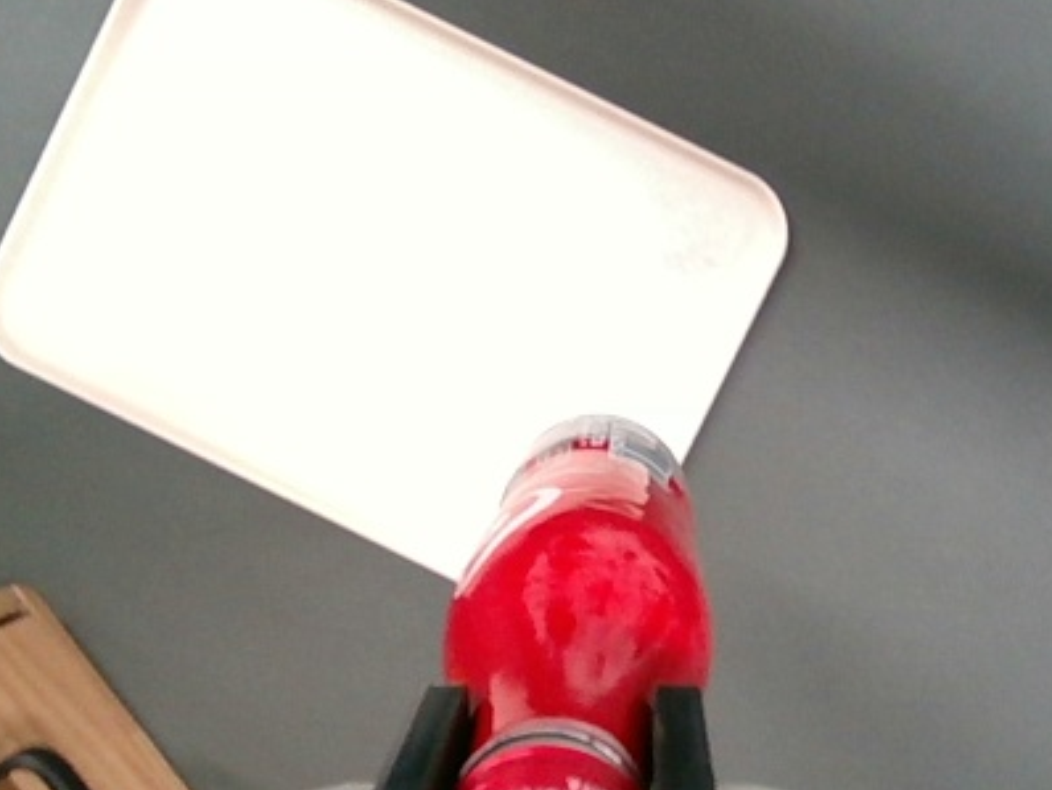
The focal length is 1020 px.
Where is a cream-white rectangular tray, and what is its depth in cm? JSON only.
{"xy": [323, 241], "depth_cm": 55.1}
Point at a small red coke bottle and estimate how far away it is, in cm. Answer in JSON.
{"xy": [577, 611], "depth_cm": 16.0}
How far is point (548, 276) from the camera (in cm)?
55.5
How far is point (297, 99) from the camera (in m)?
0.547
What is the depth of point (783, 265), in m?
0.558
